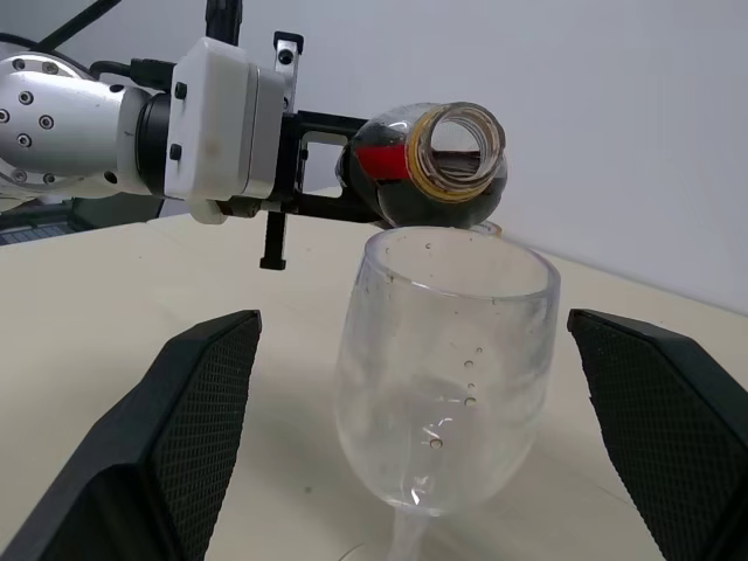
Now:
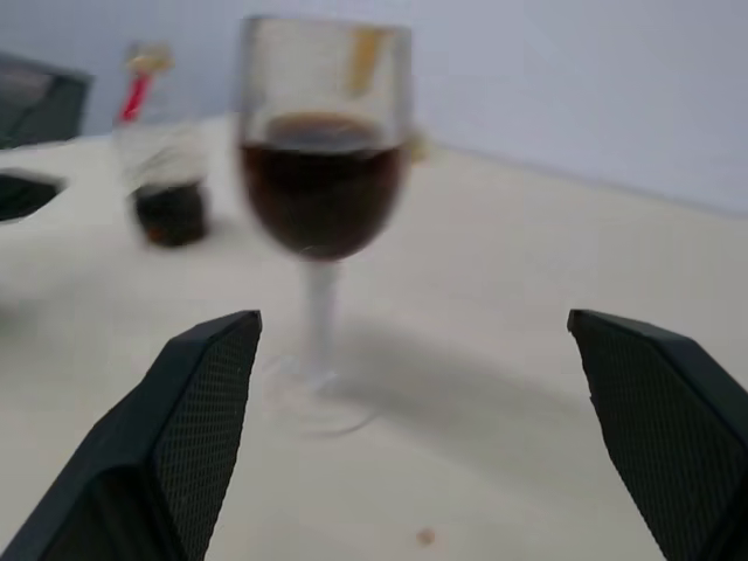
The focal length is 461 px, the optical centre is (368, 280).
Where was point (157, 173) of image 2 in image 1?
hidden
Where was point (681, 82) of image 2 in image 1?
out of view
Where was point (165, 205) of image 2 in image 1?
hidden
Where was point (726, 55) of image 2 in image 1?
out of view
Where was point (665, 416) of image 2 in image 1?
on the gripper
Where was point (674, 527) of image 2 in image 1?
on the gripper
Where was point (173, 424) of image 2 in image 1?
on the gripper
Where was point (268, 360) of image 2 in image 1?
out of view
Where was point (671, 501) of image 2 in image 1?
on the gripper
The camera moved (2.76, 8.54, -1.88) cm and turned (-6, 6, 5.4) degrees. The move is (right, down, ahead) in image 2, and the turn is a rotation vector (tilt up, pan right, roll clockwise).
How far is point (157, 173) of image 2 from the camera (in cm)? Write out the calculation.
In image 1: hidden, so can't triangulate
Estimated depth ≈ 33.4 cm
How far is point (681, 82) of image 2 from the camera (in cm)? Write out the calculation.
In image 1: out of view, so can't triangulate
Estimated depth ≈ 48.9 cm
